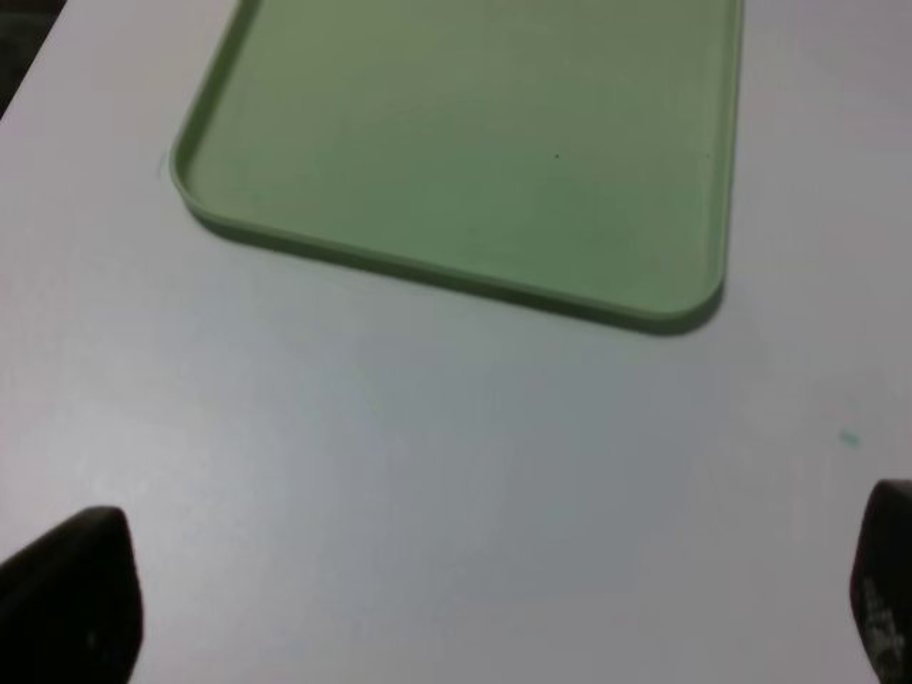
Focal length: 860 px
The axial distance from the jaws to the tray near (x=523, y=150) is 35.7 cm.
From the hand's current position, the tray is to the right.
